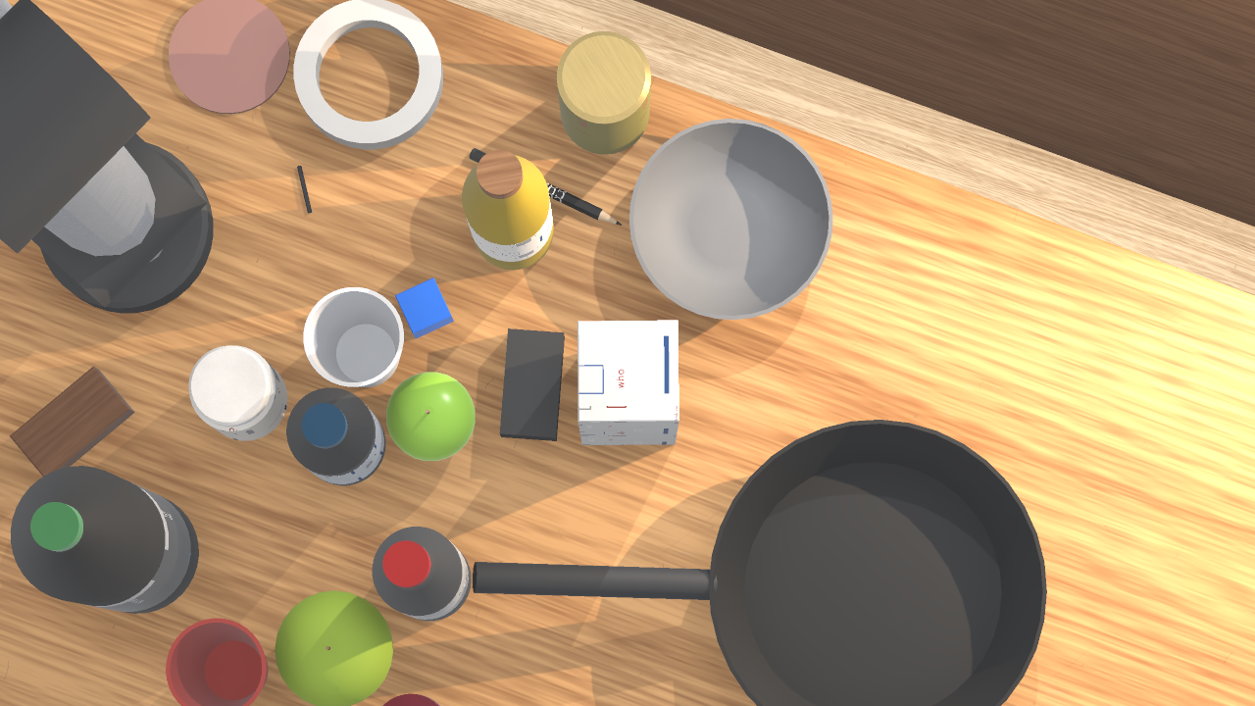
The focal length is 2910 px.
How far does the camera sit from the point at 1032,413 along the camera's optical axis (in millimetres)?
2127

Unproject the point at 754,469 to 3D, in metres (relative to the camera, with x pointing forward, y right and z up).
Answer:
(2.123, 0.092, -0.085)

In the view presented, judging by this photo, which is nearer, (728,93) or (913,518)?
(913,518)

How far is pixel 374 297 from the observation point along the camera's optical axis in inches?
80.49

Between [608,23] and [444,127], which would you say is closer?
[444,127]

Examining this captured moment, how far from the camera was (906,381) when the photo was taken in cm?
213.0

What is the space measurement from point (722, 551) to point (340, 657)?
0.919ft

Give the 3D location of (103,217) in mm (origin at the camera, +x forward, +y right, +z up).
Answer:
(1801, -324, 84)

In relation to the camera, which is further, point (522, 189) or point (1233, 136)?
point (1233, 136)

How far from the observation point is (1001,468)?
2.123 meters

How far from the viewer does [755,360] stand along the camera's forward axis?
213.2 centimetres

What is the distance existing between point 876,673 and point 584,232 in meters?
0.385

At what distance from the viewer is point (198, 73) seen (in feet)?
7.068

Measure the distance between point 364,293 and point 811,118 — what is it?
1115mm

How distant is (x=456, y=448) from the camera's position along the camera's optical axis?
6.842ft

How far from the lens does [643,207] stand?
2.119m

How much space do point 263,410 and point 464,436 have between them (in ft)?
0.477
